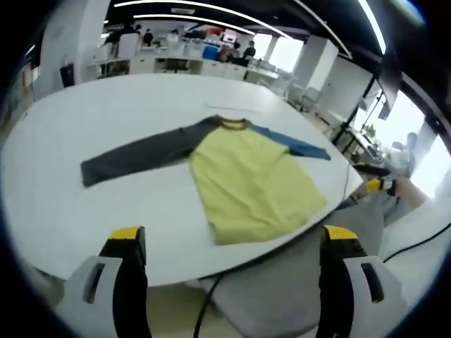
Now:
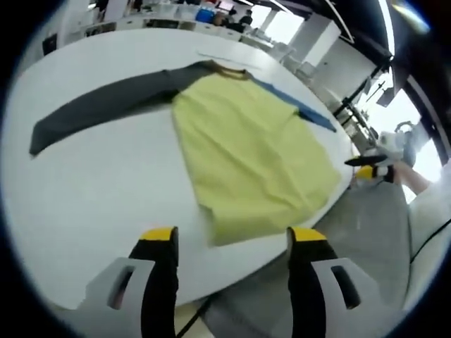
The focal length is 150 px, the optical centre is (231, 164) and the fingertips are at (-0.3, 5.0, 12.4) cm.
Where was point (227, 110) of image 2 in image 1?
[229, 160]
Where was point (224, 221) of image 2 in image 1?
[222, 231]
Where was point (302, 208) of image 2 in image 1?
[279, 226]
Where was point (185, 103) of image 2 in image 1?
[198, 158]
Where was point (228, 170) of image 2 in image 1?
[226, 202]
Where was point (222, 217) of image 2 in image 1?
[220, 228]
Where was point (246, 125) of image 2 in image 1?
[241, 170]
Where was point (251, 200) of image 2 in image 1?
[240, 219]
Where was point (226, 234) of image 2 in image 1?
[223, 239]
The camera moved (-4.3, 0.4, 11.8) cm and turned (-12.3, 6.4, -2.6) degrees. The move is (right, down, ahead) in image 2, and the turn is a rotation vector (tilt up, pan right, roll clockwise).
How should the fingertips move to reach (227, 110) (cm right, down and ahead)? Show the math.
Same point in image 1: (229, 160)
Lens distortion: too large to triangulate
Depth by eye: about 26.0 cm
Right of the camera: about -0.6 cm
Down from the camera: about -9.8 cm
Offset = (right, down, depth) - fingertips = (-0.6, -9.8, 26.0) - (-0.3, 5.0, 12.4) = (-0.3, -14.8, 13.6) cm
Would closing now pinch that exact spot? no
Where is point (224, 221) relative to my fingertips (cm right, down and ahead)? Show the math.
Same point in image 1: (222, 231)
Lens distortion: too large to triangulate
Depth by eye: about 15.2 cm
Right of the camera: about -0.7 cm
Down from the camera: about 6.0 cm
Offset = (right, down, depth) - fingertips = (-0.7, 6.0, 15.2) - (-0.3, 5.0, 12.4) = (-0.4, 1.0, 2.8) cm
Would closing now pinch that exact spot? no
